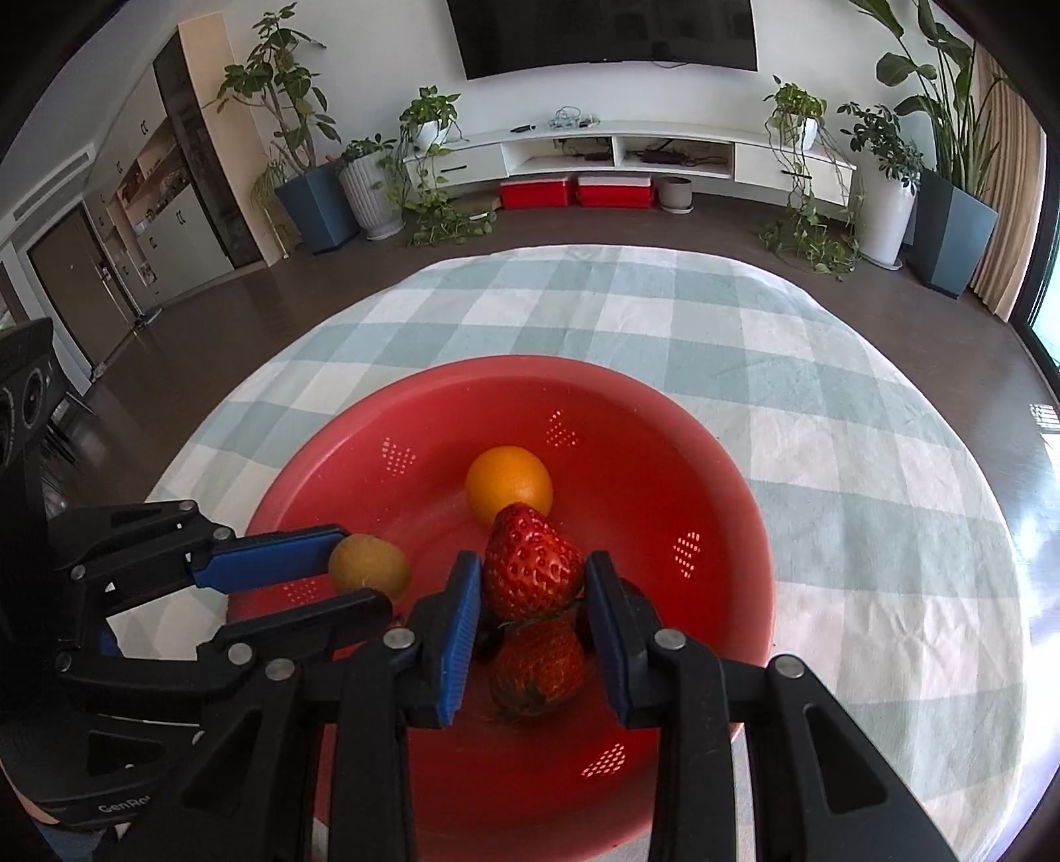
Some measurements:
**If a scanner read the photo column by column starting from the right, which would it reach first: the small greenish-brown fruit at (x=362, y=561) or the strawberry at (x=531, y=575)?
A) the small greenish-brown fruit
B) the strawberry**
B

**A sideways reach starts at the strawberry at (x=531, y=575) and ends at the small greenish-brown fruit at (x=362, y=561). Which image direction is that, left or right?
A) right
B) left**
B

